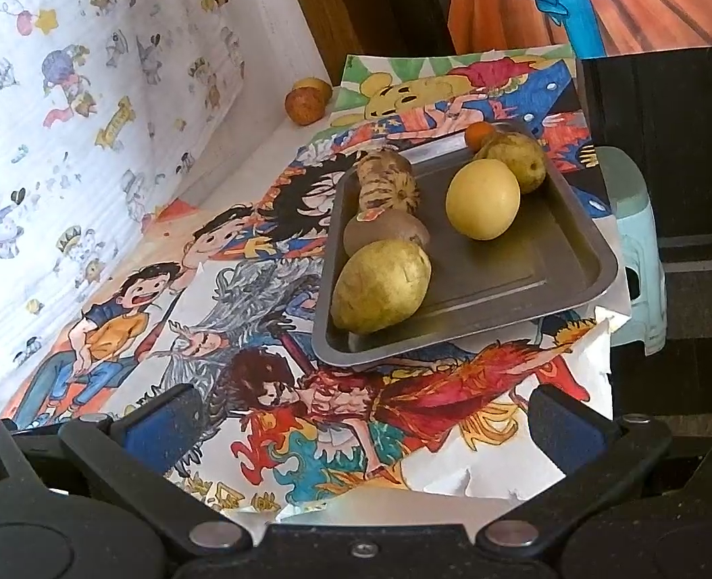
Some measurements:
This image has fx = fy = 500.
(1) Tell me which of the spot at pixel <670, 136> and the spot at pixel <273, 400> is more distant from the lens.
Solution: spot at pixel <670, 136>
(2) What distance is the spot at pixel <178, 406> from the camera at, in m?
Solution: 0.112
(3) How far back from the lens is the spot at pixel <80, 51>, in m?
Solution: 0.438
